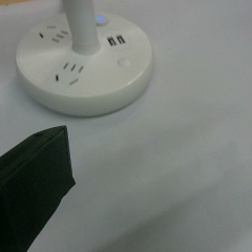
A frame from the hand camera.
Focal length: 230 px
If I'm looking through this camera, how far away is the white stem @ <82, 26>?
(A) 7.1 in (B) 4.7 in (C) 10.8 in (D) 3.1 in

A

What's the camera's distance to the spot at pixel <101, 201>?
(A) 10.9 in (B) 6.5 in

B

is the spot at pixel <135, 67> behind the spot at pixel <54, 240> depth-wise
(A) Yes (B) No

A

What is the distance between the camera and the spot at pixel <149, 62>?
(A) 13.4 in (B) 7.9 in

B

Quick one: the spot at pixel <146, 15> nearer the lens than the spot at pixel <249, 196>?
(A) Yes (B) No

B

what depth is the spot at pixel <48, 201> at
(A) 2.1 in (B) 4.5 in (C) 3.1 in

C

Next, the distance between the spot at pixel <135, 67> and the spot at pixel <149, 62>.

0.6 in.

